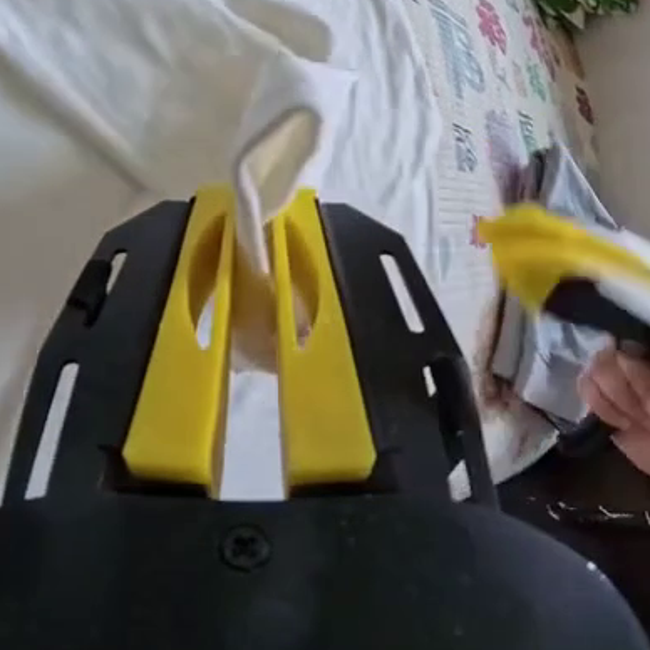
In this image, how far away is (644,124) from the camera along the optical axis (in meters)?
1.412

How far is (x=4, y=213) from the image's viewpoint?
242 millimetres

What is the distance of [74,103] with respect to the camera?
0.852ft

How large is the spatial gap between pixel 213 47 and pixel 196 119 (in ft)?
0.224

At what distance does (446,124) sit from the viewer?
65.7 cm

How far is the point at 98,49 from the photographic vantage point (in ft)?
0.871

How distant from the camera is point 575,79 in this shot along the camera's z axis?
4.804 ft

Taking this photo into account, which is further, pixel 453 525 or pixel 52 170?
pixel 52 170

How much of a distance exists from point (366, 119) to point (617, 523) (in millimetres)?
921

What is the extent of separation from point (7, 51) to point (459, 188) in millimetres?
607

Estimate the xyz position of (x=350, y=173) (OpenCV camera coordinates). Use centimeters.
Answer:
(2.8, -14.9, 45.7)

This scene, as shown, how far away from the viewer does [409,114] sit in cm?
53.2

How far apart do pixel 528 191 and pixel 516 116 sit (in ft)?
0.747

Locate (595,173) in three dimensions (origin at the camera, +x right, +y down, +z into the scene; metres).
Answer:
(0.975, -0.467, 1.485)

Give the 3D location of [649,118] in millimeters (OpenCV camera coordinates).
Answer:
(1208, -643, 1394)

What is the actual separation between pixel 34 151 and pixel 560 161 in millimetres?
855

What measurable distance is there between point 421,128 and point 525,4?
42.44 inches

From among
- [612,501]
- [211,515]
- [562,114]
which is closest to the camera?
[211,515]

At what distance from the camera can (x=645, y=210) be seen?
4.751 feet

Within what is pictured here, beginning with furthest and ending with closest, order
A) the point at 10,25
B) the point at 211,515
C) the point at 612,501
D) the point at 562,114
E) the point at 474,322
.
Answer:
the point at 562,114
the point at 612,501
the point at 474,322
the point at 10,25
the point at 211,515

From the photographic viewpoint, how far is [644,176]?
1.439 metres

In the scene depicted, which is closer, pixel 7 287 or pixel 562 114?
pixel 7 287

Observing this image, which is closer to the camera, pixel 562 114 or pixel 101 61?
pixel 101 61
